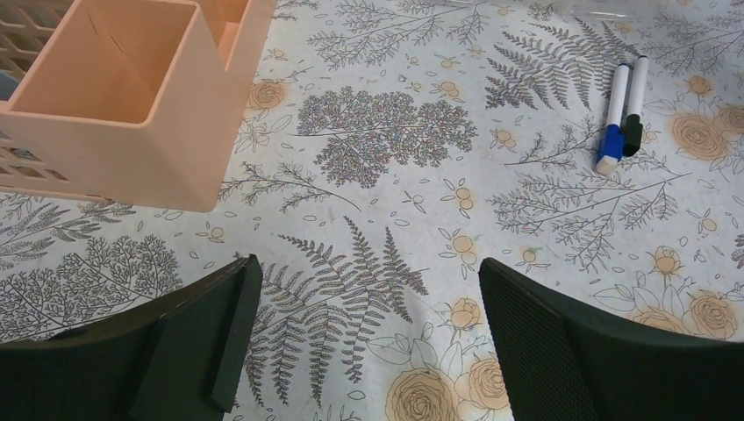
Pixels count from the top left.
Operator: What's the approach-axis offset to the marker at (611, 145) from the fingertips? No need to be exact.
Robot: 13 cm forward.
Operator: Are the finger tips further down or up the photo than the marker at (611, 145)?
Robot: Down.
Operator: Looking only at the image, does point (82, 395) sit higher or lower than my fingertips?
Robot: Lower.
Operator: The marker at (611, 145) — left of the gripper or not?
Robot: no
